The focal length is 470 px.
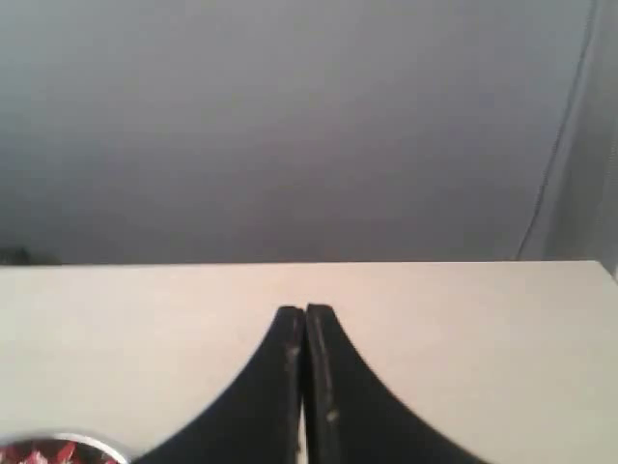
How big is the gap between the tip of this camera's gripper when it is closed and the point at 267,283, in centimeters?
53.9

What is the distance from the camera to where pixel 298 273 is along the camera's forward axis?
26.44 inches

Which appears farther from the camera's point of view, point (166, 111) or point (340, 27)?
point (166, 111)

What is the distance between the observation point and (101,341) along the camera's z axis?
56.8 cm

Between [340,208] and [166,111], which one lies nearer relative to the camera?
[166,111]

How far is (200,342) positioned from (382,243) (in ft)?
1.722

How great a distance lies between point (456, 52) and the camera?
802 mm

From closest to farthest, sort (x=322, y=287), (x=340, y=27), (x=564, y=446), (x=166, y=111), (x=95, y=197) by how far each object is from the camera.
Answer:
(x=564, y=446) → (x=322, y=287) → (x=340, y=27) → (x=166, y=111) → (x=95, y=197)

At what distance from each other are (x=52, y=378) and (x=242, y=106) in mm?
516

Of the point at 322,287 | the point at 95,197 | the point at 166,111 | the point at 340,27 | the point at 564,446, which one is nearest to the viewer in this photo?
the point at 564,446

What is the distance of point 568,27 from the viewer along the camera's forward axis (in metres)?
0.788

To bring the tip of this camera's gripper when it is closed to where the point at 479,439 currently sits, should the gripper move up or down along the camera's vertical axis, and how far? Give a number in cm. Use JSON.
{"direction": "down", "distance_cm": 18.1}

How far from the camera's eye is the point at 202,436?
2.54 inches

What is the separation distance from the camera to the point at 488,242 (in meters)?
0.998

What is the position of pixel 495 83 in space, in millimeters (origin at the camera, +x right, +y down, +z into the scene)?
(327, -222, 831)

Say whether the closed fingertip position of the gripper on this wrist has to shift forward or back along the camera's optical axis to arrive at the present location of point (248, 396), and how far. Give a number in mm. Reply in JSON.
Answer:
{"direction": "back", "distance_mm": 44}

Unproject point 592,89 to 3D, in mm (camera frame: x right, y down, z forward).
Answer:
(496, -213, 836)

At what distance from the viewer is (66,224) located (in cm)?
97.5

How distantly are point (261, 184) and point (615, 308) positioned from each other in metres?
0.600

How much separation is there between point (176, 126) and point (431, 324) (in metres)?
0.560

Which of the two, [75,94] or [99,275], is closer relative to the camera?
[99,275]

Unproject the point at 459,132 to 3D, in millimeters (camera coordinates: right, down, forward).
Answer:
(279, -145, 876)

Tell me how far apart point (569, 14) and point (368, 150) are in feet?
1.270

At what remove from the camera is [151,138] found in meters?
0.874

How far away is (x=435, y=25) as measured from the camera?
30.74 inches

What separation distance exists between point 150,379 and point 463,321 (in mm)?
368

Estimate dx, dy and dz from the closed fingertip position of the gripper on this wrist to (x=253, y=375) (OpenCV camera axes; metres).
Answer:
(-0.009, -0.004, -0.037)
